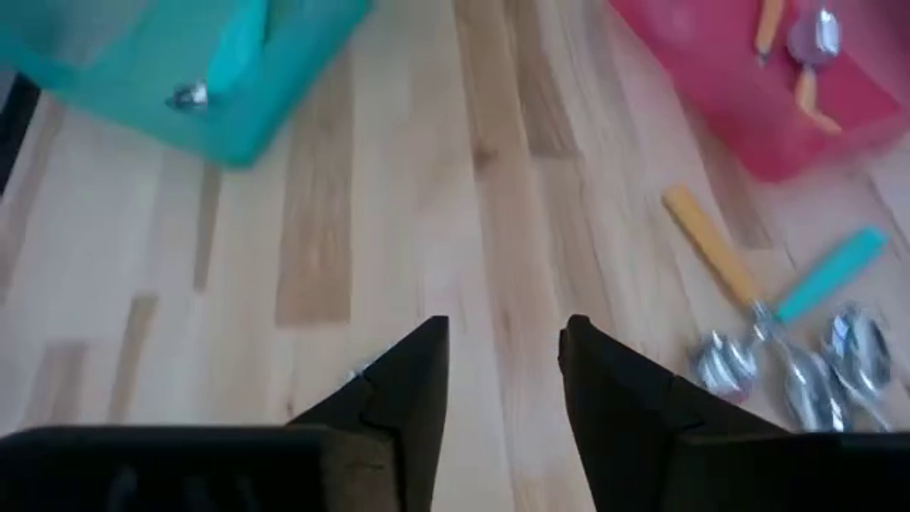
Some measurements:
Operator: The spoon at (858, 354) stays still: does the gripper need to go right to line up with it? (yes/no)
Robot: Yes
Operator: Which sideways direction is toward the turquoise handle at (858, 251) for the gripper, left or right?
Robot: Right
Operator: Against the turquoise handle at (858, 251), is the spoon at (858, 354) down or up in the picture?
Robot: Down
